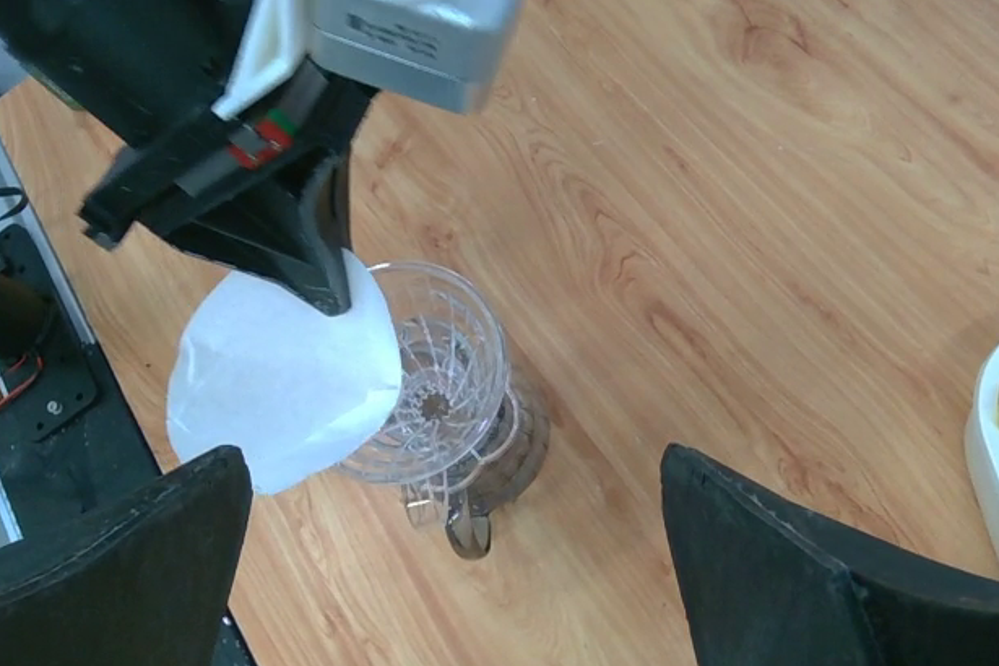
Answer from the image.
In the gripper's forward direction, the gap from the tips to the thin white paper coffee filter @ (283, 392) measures 9.2cm.
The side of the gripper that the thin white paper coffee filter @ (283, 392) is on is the left.
